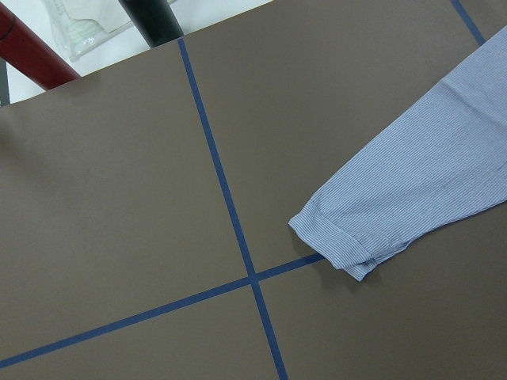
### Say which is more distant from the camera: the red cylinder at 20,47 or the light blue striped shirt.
the red cylinder

